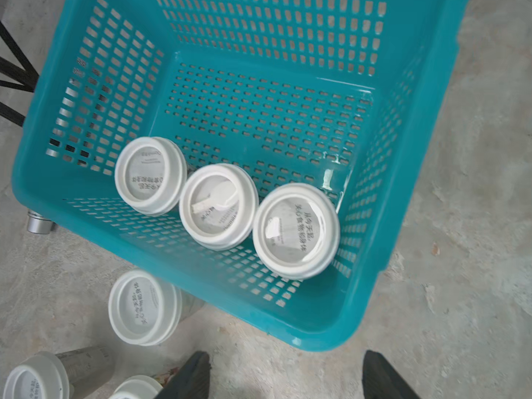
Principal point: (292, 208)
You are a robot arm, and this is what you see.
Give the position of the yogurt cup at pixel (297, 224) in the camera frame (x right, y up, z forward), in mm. [9, -4, 203]
